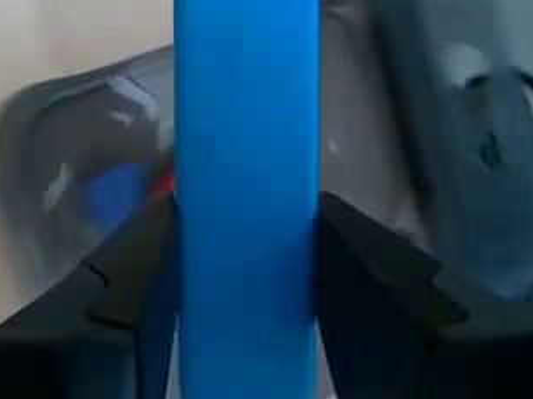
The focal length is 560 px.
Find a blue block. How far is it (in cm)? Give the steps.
Position in the image: (247, 11)
Opposite edges: (177, 187), (318, 187)
Size in pixels = 318 − 177 = 141 px
Physical size ≈ 2.3 cm
Depth = focal length × physical size / size in pixels = 560 × 2.3 / 141 = 9.1 cm
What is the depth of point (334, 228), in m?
0.087
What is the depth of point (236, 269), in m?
0.091
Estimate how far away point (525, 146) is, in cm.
22.5
